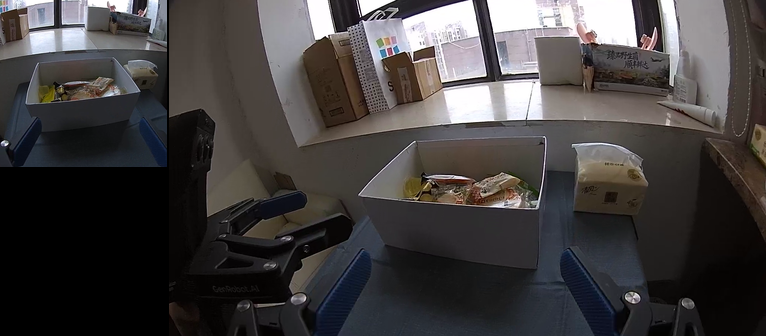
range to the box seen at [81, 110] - 28.0 centimetres
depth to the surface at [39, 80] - 40.9 centimetres
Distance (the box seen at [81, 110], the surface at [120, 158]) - 16.4 centimetres
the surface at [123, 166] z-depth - 23.2 centimetres
